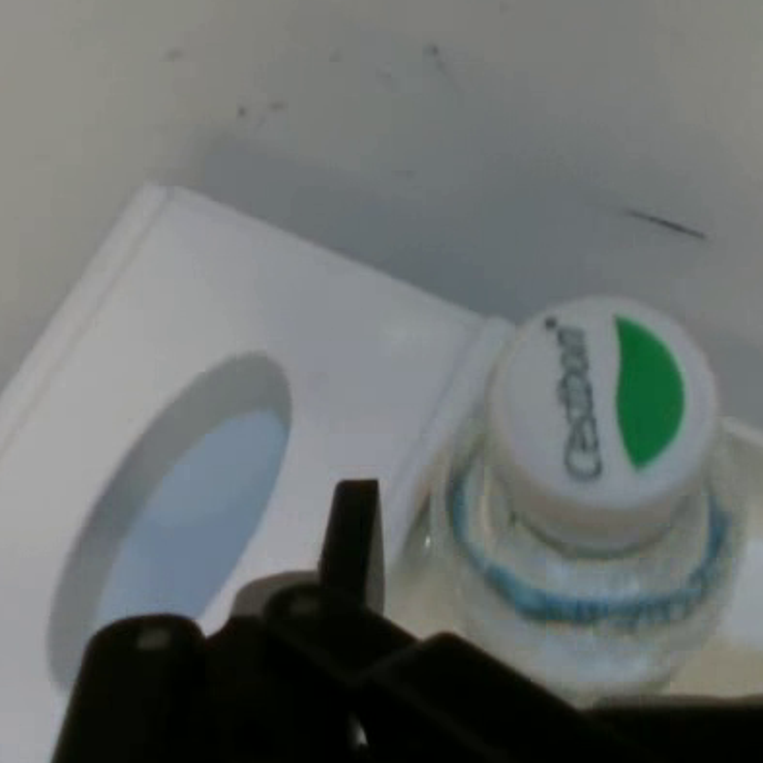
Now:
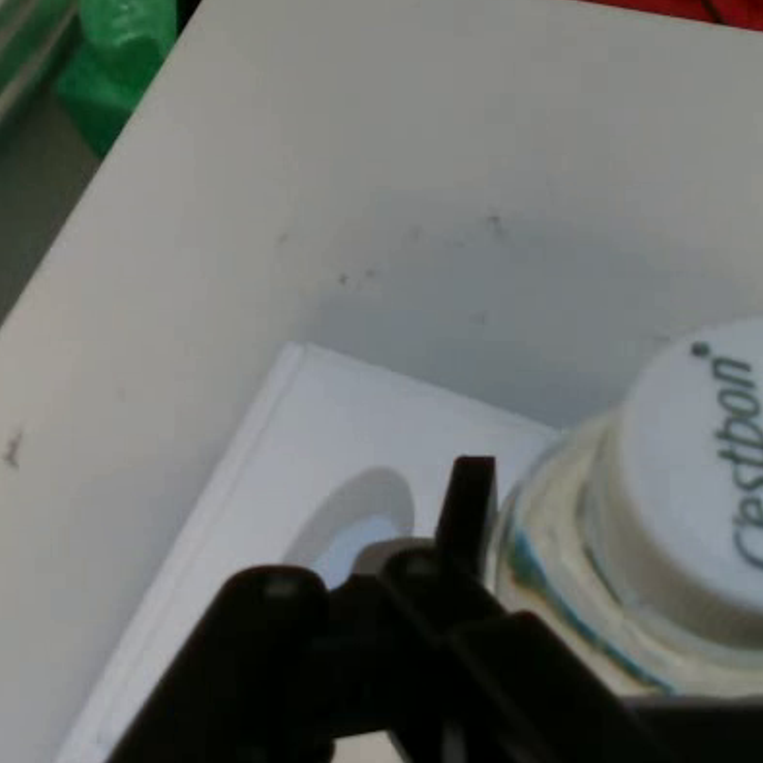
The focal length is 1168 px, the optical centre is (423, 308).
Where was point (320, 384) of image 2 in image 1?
[187, 241]
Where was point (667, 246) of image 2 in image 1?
[640, 100]
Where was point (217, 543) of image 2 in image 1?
[37, 438]
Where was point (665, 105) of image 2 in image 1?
out of view
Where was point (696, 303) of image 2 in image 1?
[669, 171]
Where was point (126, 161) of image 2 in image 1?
out of view
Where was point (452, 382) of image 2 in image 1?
[366, 250]
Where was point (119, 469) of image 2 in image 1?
out of view
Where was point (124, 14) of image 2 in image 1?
out of view
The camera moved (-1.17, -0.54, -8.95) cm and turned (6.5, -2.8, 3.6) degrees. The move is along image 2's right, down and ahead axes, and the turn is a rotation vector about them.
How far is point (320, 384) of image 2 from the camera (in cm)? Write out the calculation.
In image 1: (187, 241)
Lens distortion: small
With the camera's turn undone = (187, 241) rotated by (-6.5, 2.8, -3.6) degrees = (246, 387)
Shift in x = 246 - 320 = -74 px
Pixels from centre = 246 - 423 = -177 px
Depth = (focal length × move right - pixels from centre × move ahead) / shift = (1168 × (-1.17) - (-177) × (-8.95)) / (-74) = (-1366.56 - 1584.15) / (-74) = -2950.71 / (-74) = 39.9 cm
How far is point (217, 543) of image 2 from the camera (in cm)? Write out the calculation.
In image 1: (37, 438)
Lens distortion: small
With the camera's turn undone = (37, 438) rotated by (-6.5, 2.8, -3.6) degrees = (105, 594)
Shift in x = 105 - 217 = -112 px
Pixels from centre = 105 - 423 = -318 px
Depth = (focal length × move right - pixels from centre × move ahead) / shift = (1168 × (-1.17) - (-318) × (-8.95)) / (-112) = (-1366.56 - 2846.1) / (-112) = -4212.66 / (-112) = 37.6 cm
